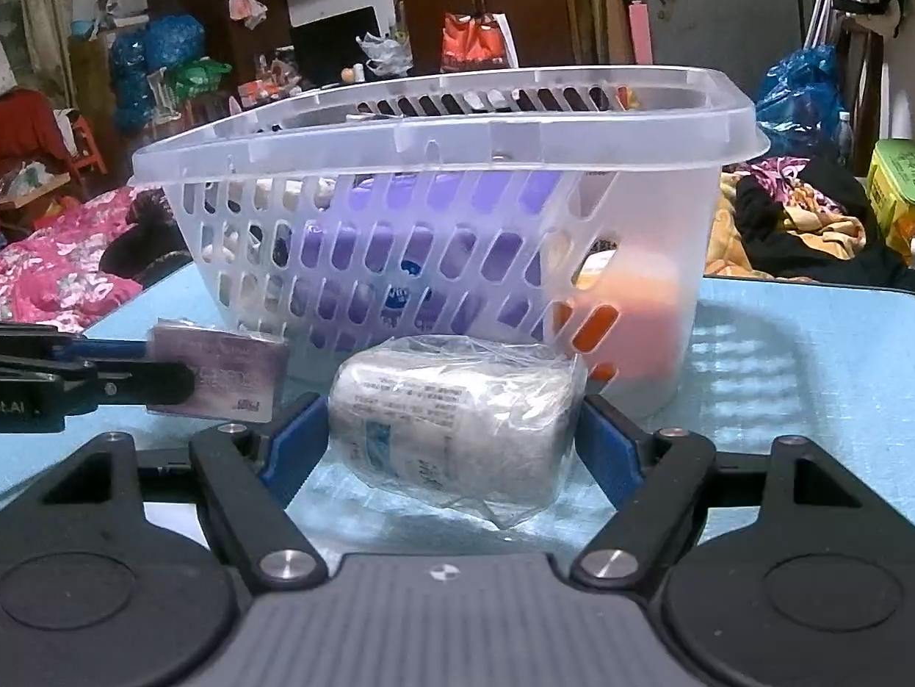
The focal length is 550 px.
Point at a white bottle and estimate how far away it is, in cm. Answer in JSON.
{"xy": [452, 422], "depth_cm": 12.2}
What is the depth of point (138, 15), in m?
2.888
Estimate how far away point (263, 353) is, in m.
0.220
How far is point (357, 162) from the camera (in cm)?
18.1
